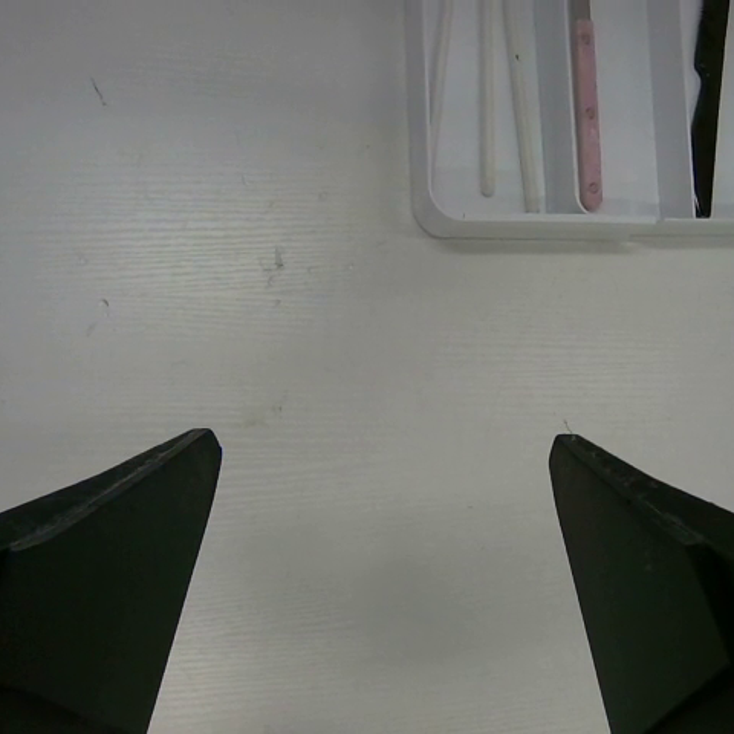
Query: Which side, left or right, should the arm veer to avoid clipping the dark knife located at [710, 49]? Return JSON.
Result: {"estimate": "left"}
Query: To keep the dark knife located at [710, 49] in view, which half of the photo should you cover, the left or right? Return JSON.
Result: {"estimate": "left"}
